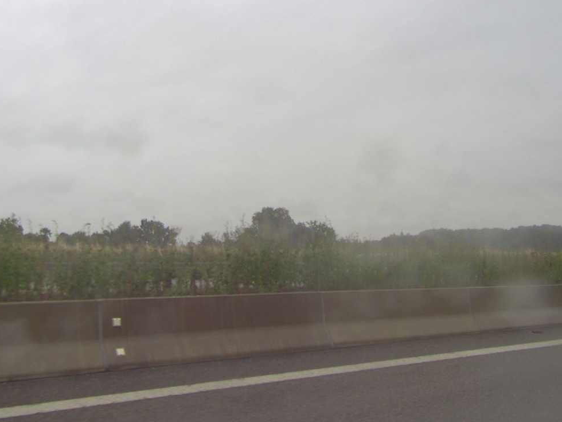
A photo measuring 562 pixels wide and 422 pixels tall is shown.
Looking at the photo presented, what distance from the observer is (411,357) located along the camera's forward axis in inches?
305

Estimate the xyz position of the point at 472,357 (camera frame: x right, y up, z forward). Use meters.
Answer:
(2.51, -1.88, 7.79)

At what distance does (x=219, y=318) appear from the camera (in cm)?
743

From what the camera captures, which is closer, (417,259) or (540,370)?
(540,370)

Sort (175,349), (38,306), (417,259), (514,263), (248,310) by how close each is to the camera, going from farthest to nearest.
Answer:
1. (514,263)
2. (417,259)
3. (248,310)
4. (175,349)
5. (38,306)

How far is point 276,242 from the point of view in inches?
369

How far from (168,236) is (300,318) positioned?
2263 millimetres

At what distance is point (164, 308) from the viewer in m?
7.02

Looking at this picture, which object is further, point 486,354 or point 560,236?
point 560,236

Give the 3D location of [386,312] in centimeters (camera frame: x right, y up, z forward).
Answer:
(169, -160, 945)

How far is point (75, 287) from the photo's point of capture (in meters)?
6.74

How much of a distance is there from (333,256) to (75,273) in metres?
4.59

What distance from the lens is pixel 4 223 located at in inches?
279

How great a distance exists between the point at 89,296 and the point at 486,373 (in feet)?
15.5

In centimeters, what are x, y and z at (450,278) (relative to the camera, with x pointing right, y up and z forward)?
(310, -122, 1092)

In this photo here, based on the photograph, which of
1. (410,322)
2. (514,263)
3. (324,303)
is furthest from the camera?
(514,263)

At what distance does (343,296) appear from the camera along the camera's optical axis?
8921 mm

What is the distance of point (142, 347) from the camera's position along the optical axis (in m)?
6.66

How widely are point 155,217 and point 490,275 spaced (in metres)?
7.75

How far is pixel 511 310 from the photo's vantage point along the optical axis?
1152cm

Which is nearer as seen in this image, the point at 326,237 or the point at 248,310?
the point at 248,310

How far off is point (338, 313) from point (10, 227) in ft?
16.3

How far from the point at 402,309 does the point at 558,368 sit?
2743 mm
